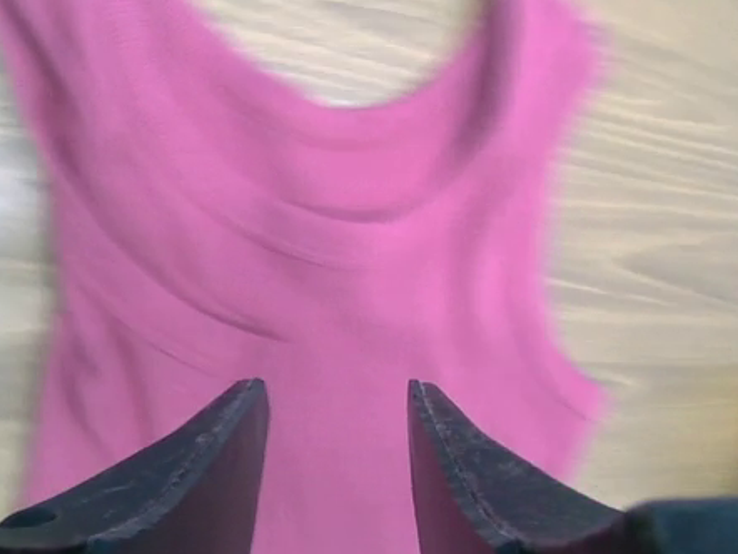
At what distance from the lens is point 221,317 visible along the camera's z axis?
0.874 feet

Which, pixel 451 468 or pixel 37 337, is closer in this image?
pixel 451 468

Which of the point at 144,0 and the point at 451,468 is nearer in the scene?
the point at 451,468

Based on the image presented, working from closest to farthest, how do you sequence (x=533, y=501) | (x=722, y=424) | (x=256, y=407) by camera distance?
(x=533, y=501)
(x=256, y=407)
(x=722, y=424)

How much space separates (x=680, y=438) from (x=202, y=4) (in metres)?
0.365

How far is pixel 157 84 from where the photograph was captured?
0.254 m

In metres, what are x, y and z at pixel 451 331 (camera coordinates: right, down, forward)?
(0.041, 0.027, 0.322)

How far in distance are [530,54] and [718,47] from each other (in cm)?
15.7

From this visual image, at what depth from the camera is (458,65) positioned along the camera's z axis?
1.055 feet

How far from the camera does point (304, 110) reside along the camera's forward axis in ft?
0.931

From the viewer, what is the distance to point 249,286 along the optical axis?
272 mm

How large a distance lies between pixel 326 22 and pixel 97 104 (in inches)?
4.08

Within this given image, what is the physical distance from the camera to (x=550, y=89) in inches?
13.78

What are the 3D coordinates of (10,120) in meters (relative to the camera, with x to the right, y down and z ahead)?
(-0.126, -0.055, 0.231)

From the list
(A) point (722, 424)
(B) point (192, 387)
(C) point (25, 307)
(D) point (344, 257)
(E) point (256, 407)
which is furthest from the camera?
(A) point (722, 424)

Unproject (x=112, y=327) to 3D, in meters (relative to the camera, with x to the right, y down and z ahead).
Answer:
(-0.098, 0.020, 0.247)

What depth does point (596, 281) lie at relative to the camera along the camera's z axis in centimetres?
36.9

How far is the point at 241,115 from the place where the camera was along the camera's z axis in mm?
270

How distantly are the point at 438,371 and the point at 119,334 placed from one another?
0.490 feet

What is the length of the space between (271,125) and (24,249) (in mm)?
108

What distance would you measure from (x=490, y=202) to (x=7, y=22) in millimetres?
218

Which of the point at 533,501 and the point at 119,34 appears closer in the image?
the point at 533,501

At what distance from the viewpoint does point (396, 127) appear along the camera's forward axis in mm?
305
